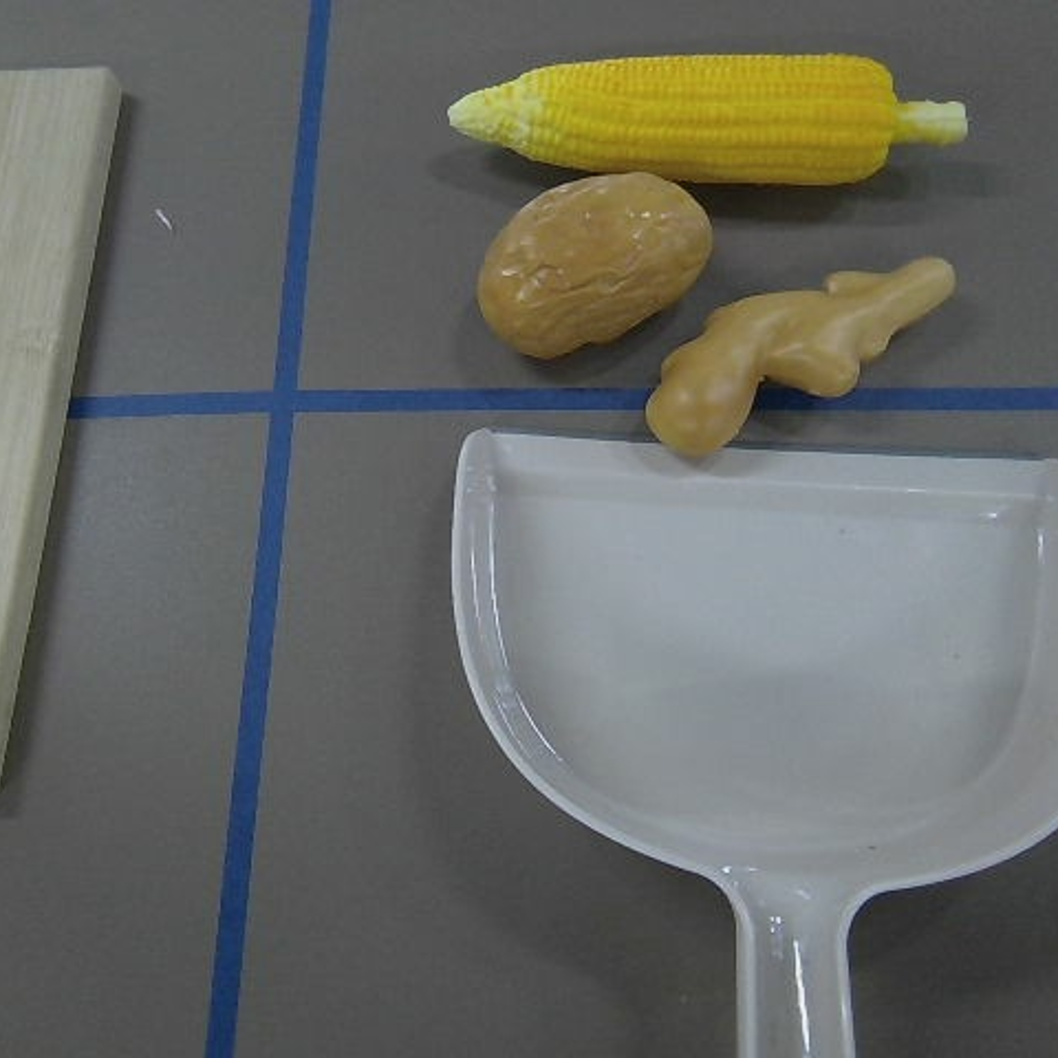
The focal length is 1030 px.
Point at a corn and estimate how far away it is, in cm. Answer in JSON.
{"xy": [702, 120], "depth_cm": 40.9}
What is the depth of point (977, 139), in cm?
44.4
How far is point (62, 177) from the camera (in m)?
0.456
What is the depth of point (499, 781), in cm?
37.6
